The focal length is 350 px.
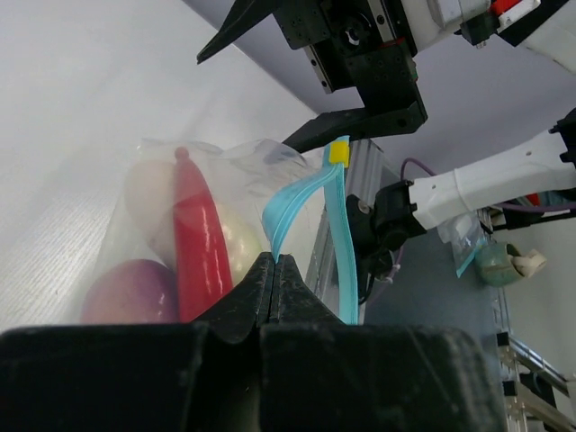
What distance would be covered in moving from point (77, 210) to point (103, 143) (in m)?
0.094

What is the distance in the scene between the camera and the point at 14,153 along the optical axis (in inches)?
14.09

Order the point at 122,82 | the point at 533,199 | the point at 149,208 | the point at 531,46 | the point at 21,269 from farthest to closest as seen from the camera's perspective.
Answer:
the point at 533,199 > the point at 122,82 > the point at 149,208 > the point at 21,269 > the point at 531,46

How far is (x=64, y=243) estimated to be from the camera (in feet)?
1.156

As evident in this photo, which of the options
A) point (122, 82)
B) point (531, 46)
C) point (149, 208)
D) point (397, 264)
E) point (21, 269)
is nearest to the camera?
point (531, 46)

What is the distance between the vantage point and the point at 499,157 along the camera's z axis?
45.2 cm

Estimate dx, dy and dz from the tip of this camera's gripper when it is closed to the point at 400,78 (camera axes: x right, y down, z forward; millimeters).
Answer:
(82, -114, 92)

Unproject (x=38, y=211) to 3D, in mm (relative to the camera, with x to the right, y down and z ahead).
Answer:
(-253, -10, 350)

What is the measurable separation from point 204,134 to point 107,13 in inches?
8.80

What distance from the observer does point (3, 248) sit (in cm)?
32.0

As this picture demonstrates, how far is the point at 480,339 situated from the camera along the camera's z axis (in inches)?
30.10

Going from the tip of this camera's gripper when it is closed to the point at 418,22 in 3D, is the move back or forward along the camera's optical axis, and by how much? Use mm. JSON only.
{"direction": "forward", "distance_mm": 66}

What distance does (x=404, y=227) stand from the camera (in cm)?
52.6

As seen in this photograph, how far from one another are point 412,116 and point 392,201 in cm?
30.3

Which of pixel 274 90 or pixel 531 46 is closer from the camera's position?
pixel 531 46

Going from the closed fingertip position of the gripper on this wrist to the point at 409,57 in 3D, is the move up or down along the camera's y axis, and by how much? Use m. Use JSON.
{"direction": "up", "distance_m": 0.125}

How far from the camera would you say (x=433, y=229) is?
83.3 cm

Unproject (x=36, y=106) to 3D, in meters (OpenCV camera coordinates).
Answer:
(-0.285, -0.128, 0.390)

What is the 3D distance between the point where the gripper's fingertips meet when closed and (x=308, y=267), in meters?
0.400

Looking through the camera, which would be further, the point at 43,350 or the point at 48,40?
the point at 48,40

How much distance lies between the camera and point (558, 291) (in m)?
1.177

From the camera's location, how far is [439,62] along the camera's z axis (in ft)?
2.095

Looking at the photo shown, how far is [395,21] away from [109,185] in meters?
0.342

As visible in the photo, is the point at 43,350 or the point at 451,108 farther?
the point at 451,108

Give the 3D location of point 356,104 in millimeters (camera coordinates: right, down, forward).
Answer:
(141, -247, 748)

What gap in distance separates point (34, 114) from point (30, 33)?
0.391 ft

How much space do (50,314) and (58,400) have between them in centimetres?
36.2
